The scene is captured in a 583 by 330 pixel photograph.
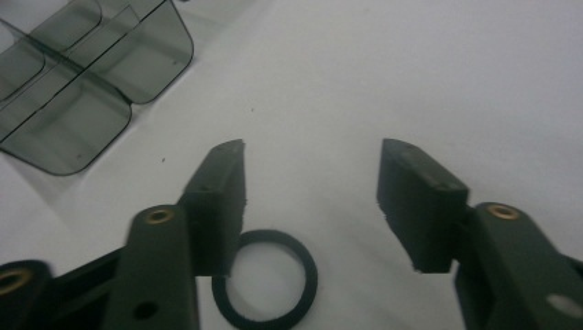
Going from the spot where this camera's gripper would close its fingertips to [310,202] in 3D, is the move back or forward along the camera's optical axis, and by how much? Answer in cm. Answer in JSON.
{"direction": "forward", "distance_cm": 3.3}

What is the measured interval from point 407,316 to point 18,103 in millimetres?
290

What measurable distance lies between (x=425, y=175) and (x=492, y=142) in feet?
0.305

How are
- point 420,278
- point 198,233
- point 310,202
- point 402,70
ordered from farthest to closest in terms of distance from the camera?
point 402,70, point 310,202, point 420,278, point 198,233

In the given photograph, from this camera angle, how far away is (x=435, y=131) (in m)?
0.152

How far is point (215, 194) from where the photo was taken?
0.074 m

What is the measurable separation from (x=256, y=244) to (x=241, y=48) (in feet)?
0.458

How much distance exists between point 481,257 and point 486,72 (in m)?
0.143

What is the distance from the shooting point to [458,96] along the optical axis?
15.9 centimetres

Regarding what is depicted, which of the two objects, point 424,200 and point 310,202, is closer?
point 424,200

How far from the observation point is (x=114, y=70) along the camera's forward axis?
22.1cm

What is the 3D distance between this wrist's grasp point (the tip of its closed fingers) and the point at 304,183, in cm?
3.9

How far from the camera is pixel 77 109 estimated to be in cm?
20.7

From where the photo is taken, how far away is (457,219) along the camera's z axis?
7.2 cm

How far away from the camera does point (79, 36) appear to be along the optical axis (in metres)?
0.252

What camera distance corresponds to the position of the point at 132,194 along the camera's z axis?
167 mm

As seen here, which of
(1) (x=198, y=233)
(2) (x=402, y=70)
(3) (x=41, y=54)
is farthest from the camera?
(3) (x=41, y=54)

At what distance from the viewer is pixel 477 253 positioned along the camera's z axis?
6.3 cm

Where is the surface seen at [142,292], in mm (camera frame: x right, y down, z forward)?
(-26, 22, 51)

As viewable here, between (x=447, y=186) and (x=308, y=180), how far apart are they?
0.085 m

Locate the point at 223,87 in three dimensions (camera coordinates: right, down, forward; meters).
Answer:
(-0.044, -0.051, 0.195)

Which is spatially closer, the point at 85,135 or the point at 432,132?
the point at 432,132

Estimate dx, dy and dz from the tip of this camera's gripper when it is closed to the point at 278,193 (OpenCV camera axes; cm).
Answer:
(-1.5, 0.8, 3.8)

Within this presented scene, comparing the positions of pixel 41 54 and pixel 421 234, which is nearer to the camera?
pixel 421 234

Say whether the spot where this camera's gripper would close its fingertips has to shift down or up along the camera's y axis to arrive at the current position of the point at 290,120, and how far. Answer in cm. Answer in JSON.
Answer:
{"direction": "up", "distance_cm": 3.2}

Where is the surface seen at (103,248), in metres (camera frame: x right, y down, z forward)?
(-0.097, 0.043, 0.153)

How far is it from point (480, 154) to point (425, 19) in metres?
0.102
